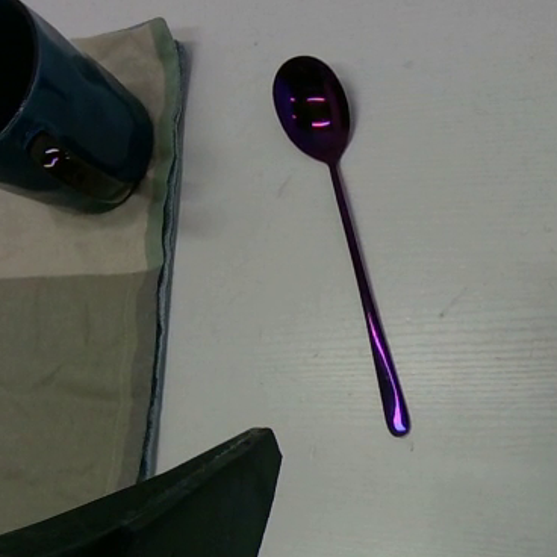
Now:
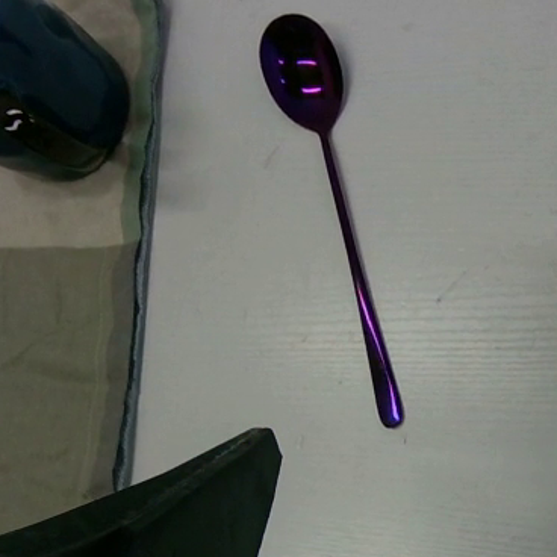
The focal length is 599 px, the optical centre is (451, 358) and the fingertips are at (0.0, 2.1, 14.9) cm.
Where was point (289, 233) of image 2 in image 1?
[301, 256]
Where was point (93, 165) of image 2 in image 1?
[120, 198]
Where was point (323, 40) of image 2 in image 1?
[331, 78]
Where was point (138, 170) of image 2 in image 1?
[161, 201]
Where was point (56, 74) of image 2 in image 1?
[89, 117]
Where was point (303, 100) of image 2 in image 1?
[313, 133]
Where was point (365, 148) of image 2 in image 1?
[371, 176]
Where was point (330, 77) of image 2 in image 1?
[338, 112]
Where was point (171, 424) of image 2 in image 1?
[191, 438]
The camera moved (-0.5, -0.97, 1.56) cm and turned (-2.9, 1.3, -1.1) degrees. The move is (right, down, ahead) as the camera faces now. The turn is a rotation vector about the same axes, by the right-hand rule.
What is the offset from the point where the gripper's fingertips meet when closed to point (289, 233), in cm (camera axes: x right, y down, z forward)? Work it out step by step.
In image 1: (301, 256)
Lens distortion: small
With the camera's turn undone = (301, 256) rotated by (2.9, -1.3, 1.1) degrees = (287, 221)
Parallax in y = 221 - 233 = -12 px
Pixels from centre = 221 - 358 = -137 px
Depth = (focal length × move down - pixels from centre × move ahead) / parallax = (599 × (-0.97) - (-137) × 1.56) / (-12) = (-581.03 - (-213.72)) / (-12) = -367.31 / (-12) = 30.6 cm
Right of the camera = (x - centre x) × depth / focal length = (289 - 451) × 30.6 / 599 = -8.3 cm
Down from the camera = (y - centre y) × depth / focal length = (233 - 358) × 30.6 / 599 = -6.4 cm
From the fingertips = (right, down, depth) - fingertips = (-8.3, -6.4, 30.6) - (0.0, 2.1, 14.9) = (-8.3, -8.5, 15.7) cm
If I closed now, would that point be between the fingertips? no
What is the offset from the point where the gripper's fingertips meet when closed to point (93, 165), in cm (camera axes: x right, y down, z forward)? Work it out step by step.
In image 1: (120, 198)
Lens distortion: small
With the camera's turn undone = (120, 198) rotated by (2.9, -1.3, 1.1) degrees = (100, 156)
Parallax in y = 156 - 165 = -9 px, too small to triangulate
Estimated depth ≈ 28.5 cm
Right of the camera ≈ -17.3 cm
Down from the camera ≈ -9.3 cm
From the fingertips = (right, down, depth) - fingertips = (-17.3, -9.3, 28.5) - (0.0, 2.1, 14.9) = (-17.3, -11.4, 13.6) cm
If I closed now, would that point be between the fingertips? no
